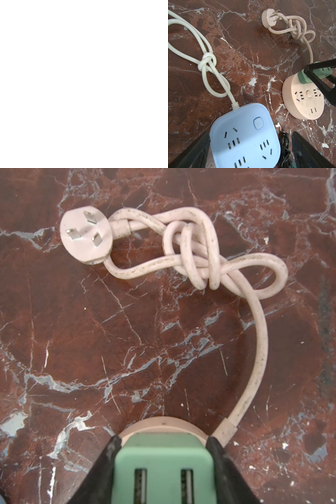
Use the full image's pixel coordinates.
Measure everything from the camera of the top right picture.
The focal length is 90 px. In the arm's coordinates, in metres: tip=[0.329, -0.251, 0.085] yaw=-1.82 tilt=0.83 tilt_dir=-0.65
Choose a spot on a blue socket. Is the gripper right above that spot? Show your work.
Blue socket: at (242, 128)
Going straight down, the gripper lands at: (237, 130)
Offset right in the image ≈ 0.008 m
Offset up in the image ≈ 0.003 m
Image right, in the arm's axes = (cos(yaw), sin(yaw)) = (cos(-1.82), sin(-1.82)) = (-0.247, -0.969)
Image up, in the arm's axes = (-sin(yaw), cos(yaw)) = (0.969, -0.247)
Move = offset right × image right + offset up × image up = 0.008 × (-0.247, -0.969) + 0.003 × (0.969, -0.247) = (0.001, -0.008) m
New position = tip + move = (0.329, -0.251) + (0.001, -0.008) = (0.330, -0.259) m
Distance to move = √(0.001² + (-0.008)²) = 0.008 m
Lined up (within 0.02 m)? 0.008 < 0.02, so yes
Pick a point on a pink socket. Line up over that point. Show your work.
Pink socket: at (304, 101)
Going straight down, the gripper lands at: (237, 130)
Offset right in the image ≈ 0.146 m
Offset up in the image ≈ 0.042 m
Image right, in the arm's axes = (cos(yaw), sin(yaw)) = (cos(-1.82), sin(-1.82)) = (-0.247, -0.969)
Image up, in the arm's axes = (-sin(yaw), cos(yaw)) = (0.969, -0.247)
Move = offset right × image right + offset up × image up = 0.146 × (-0.247, -0.969) + 0.042 × (0.969, -0.247) = (0.005, -0.152) m
New position = tip + move = (0.329, -0.251) + (0.005, -0.152) = (0.334, -0.403) m
Distance to move = √(0.005² + (-0.152)²) = 0.152 m
Lined up already (within 0.02 m)? 0.152 ≥ 0.02, so no
